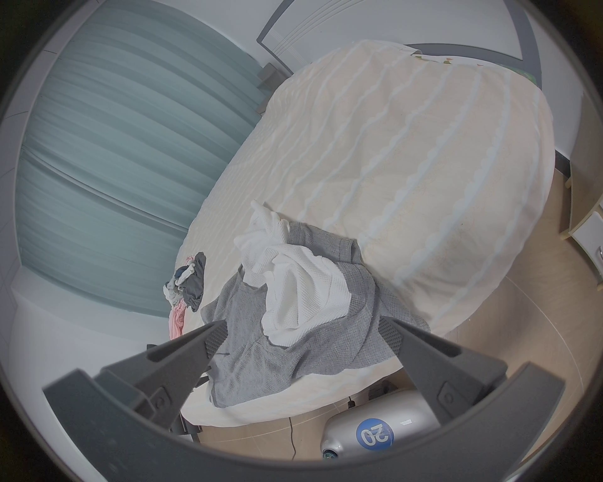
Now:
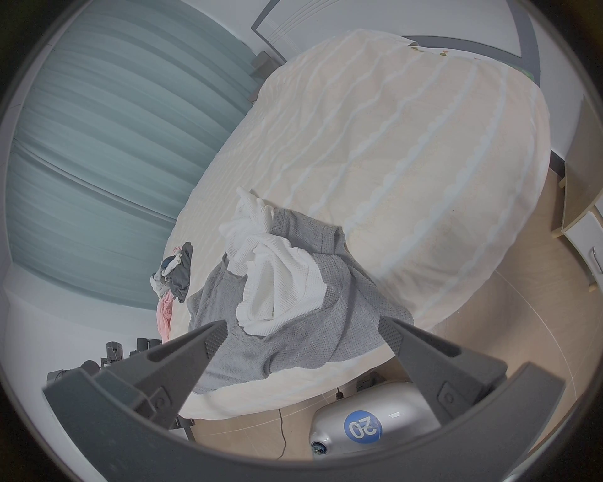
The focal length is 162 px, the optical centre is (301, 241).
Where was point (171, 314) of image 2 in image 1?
[184, 323]
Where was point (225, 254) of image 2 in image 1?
[241, 266]
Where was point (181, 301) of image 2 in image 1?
[194, 310]
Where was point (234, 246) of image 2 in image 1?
[249, 258]
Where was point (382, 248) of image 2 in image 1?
[395, 262]
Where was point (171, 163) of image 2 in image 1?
[182, 174]
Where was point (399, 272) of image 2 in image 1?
[412, 284]
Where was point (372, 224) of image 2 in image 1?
[385, 238]
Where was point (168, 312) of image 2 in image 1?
[181, 320]
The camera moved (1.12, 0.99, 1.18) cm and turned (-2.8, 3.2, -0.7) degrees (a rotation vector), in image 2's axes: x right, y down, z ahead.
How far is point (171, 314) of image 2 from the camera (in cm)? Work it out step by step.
Same point in image 1: (184, 323)
Lens distortion: too large to triangulate
Depth by eye ≈ 69.0 cm
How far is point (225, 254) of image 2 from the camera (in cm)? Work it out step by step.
Same point in image 1: (241, 266)
Lens distortion: small
With the camera's turn undone = (241, 266) rotated by (2.8, -3.2, 0.7) degrees = (231, 258)
Disparity in x = 231 − 225 = 6 px, too small to triangulate
Depth by eye ≈ 39.4 cm
